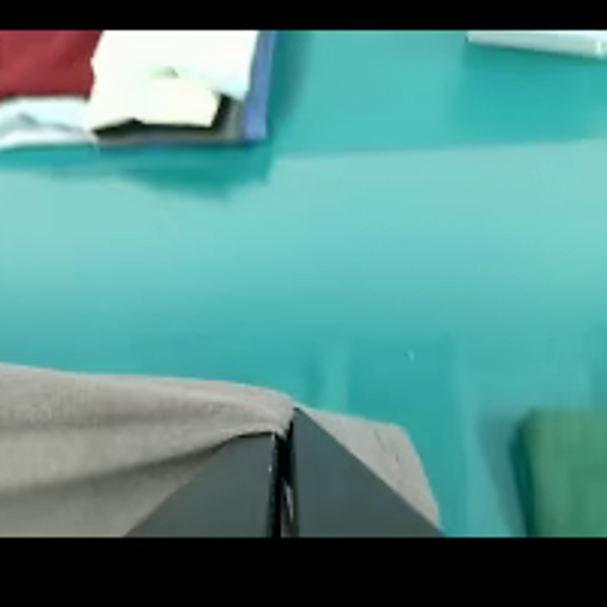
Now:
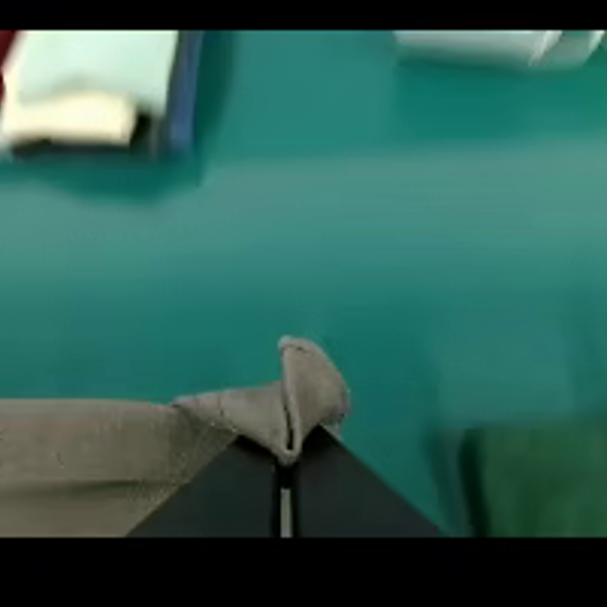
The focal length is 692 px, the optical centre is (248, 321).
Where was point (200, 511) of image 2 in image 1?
on the gripper
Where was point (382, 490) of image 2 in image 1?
on the gripper
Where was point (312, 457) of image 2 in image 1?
on the gripper
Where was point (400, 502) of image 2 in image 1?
on the gripper
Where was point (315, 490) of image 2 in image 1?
on the gripper
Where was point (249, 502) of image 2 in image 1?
on the gripper
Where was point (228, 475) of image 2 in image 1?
on the gripper
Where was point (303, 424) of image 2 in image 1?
on the gripper
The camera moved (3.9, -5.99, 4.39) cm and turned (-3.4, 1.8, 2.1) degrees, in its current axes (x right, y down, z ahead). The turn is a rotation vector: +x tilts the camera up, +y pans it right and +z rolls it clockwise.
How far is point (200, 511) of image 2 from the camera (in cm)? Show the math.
Same point in image 1: it moves with the camera, so can't triangulate
Depth ≈ 11.2 cm
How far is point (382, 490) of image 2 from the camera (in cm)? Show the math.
Same point in image 1: it moves with the camera, so can't triangulate
Depth ≈ 12.0 cm
